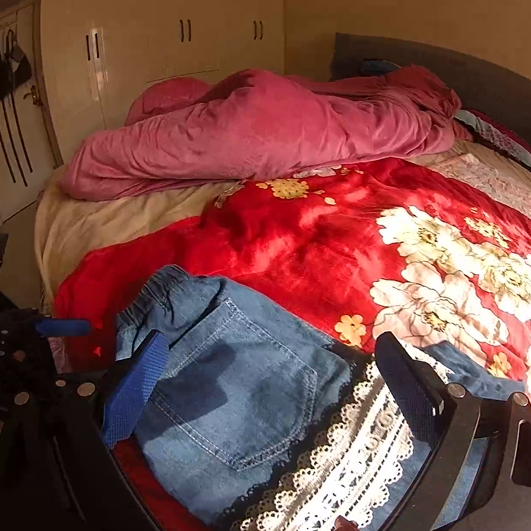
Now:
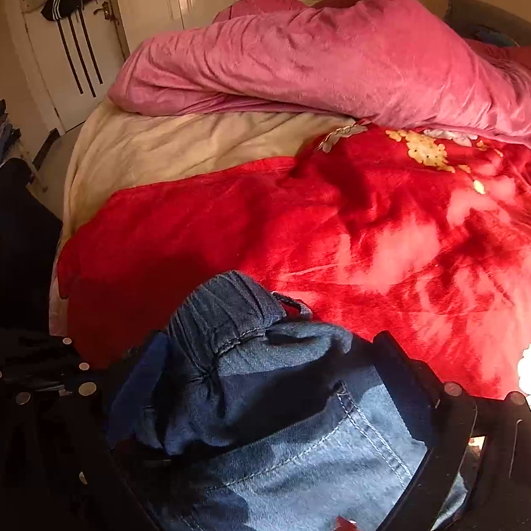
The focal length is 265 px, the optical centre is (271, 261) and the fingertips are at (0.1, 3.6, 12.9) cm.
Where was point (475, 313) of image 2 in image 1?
[323, 270]
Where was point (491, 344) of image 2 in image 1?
[339, 283]
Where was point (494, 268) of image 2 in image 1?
[333, 243]
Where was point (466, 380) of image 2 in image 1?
[325, 305]
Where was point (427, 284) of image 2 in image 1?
[288, 264]
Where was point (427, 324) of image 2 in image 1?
[290, 283]
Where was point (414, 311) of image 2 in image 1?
[280, 279]
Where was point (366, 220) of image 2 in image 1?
[245, 241]
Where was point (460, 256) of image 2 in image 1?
[309, 244]
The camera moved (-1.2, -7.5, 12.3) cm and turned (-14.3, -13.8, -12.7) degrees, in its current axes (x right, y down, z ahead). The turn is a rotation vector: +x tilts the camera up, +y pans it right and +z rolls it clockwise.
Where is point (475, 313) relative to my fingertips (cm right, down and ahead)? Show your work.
Same point in image 1: (323, 270)
Lens distortion: too large to triangulate
Depth by eye ~ 13.9 cm
Right of the camera ~ 14.0 cm
Down from the camera ~ 3.6 cm
Offset = (right, down, depth) - fingertips = (14.0, 3.6, 13.9) - (0.1, 3.6, 12.9) = (13.9, 0.0, 1.0) cm
Would closing now pinch that exact spot? no
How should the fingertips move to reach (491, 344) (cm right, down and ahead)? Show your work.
Same point in image 1: (339, 283)
Lens distortion: too large to triangulate
Depth by eye ~ 12.4 cm
Right of the camera ~ 14.7 cm
Down from the camera ~ 5.5 cm
Offset = (right, down, depth) - fingertips = (14.7, 5.5, 12.4) - (0.1, 3.6, 12.9) = (14.6, 1.9, -0.5) cm
Would closing now pinch that exact spot? no
